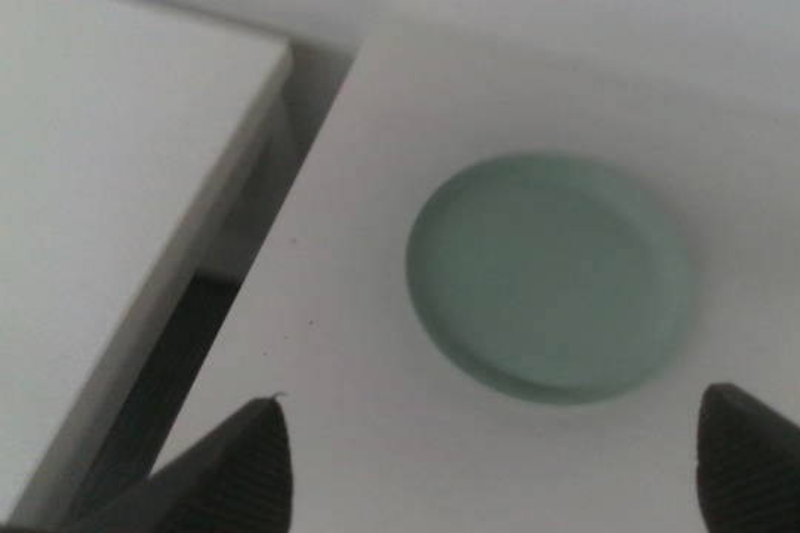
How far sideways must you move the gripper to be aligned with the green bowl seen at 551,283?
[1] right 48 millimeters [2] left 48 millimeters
[1]
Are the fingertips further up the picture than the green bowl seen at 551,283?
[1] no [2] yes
[1]
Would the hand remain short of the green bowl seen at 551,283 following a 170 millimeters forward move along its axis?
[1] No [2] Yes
[2]
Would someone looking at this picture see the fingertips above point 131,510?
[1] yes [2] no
[1]
